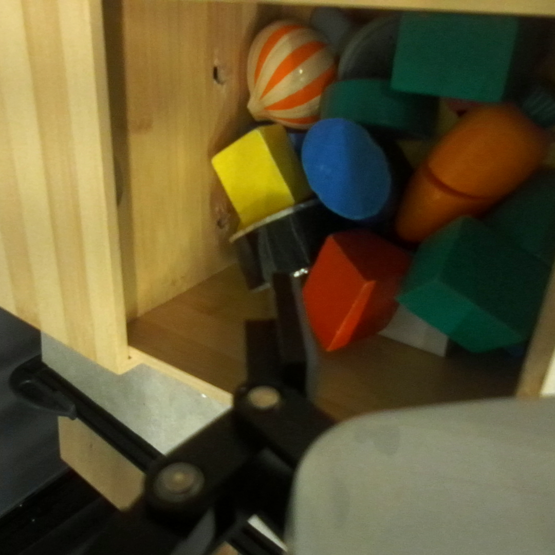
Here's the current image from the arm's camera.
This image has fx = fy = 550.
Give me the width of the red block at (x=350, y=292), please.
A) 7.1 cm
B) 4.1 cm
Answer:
B)
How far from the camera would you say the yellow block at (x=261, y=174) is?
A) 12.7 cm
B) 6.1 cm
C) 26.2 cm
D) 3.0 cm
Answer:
C)
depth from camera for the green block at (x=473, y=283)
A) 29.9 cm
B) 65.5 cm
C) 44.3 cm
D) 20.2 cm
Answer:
D)
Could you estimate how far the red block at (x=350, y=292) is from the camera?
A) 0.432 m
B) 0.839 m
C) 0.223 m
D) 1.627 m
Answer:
C)
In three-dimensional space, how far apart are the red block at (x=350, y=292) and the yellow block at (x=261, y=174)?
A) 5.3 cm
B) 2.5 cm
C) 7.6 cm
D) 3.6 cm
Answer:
C)
